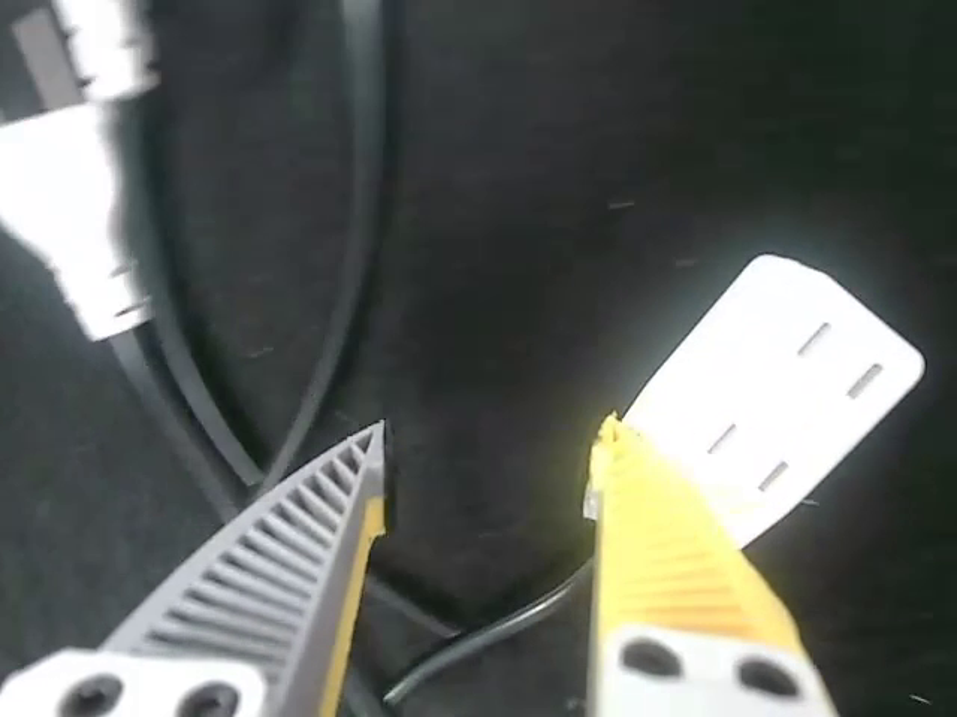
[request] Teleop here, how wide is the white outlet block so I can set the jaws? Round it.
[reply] 4 centimetres.
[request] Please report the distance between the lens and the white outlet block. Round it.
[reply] 13 centimetres.
